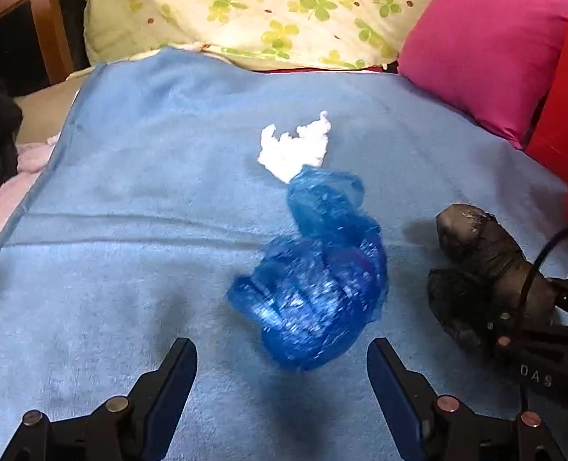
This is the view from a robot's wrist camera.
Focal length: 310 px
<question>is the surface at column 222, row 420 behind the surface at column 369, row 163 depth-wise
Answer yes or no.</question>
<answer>No</answer>
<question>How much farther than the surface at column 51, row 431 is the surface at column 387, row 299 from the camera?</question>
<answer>5.6in</answer>
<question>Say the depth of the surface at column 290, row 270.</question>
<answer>5.5in</answer>
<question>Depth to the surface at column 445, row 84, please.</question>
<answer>19.0in</answer>
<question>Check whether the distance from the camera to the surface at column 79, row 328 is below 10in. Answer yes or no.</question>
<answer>Yes</answer>
